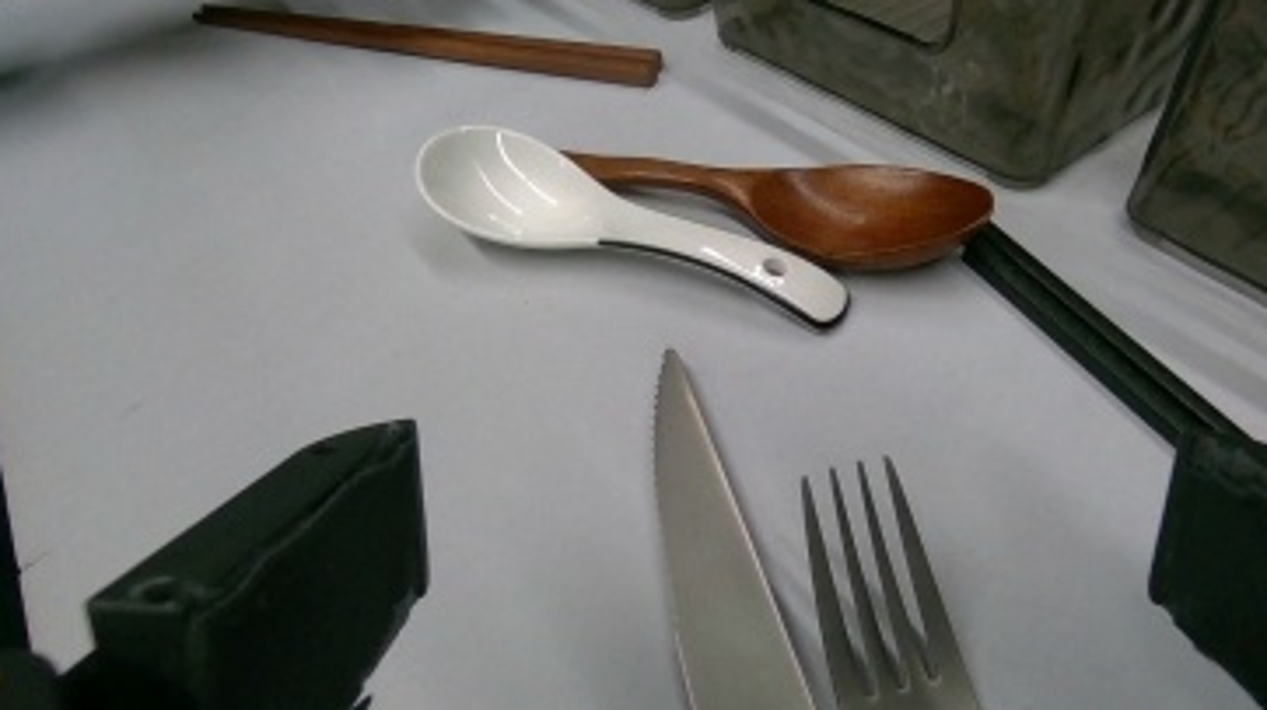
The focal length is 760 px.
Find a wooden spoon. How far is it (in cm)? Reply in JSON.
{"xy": [866, 218], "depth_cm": 20.0}
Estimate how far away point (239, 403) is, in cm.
19.9
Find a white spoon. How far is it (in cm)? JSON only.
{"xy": [505, 187], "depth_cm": 22.9}
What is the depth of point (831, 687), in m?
0.137
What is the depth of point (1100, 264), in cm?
19.9
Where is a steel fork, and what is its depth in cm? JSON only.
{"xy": [904, 690], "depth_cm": 13.4}
